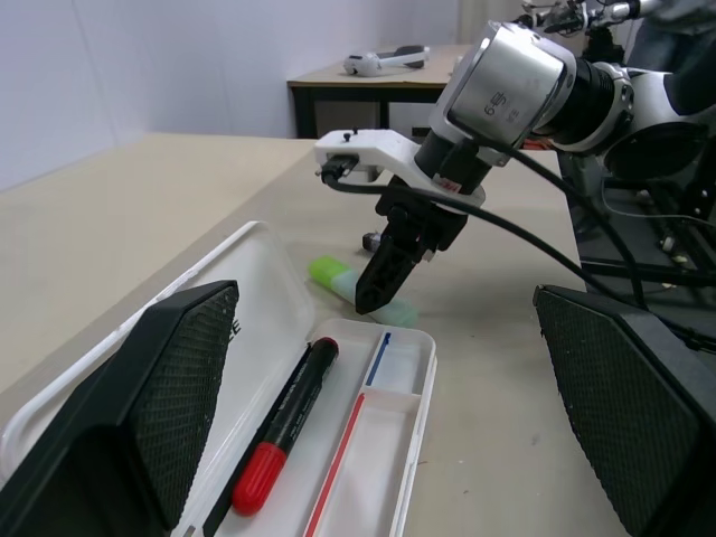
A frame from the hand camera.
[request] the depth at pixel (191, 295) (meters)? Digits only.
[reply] 0.085
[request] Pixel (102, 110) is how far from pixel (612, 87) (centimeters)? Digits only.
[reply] 80.0
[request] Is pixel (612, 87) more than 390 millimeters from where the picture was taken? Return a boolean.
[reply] false
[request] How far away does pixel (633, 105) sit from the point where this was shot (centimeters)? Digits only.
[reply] 28.8
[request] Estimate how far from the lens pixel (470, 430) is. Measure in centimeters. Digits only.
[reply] 24.8
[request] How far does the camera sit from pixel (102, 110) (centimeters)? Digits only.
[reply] 76.9
